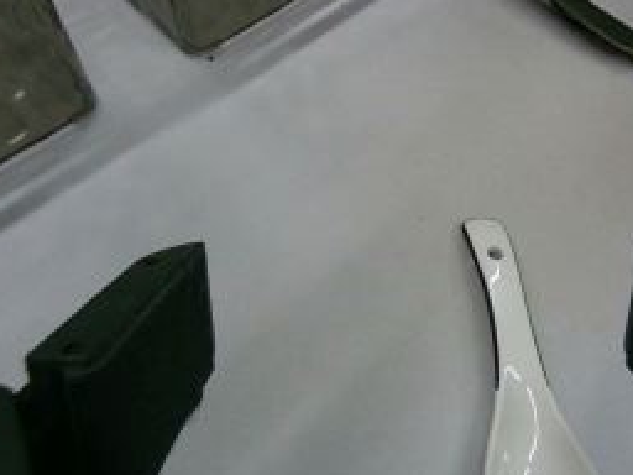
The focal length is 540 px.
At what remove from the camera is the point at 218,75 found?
236 millimetres

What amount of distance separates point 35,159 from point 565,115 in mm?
222

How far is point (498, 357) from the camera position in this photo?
0.174 metres

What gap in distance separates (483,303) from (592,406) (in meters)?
0.052

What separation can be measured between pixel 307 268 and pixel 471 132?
96 mm

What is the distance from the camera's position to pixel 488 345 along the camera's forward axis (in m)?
0.187

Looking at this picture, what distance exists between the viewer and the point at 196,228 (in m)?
0.204

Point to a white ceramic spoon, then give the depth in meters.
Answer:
(527, 429), 0.167 meters

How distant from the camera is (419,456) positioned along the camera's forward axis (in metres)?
0.171

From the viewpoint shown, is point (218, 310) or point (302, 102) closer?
point (218, 310)

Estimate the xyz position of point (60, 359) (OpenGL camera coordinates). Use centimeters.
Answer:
(-2.9, -1.4, -6.4)

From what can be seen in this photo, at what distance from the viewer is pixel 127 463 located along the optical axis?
0.070 meters

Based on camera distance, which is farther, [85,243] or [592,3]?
[592,3]

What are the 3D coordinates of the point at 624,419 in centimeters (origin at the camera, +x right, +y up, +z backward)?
(10.8, -6.4, -17.7)

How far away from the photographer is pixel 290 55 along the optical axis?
0.243m

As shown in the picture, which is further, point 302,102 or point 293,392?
point 302,102

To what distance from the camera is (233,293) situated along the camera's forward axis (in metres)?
0.193

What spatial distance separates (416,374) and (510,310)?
0.130ft
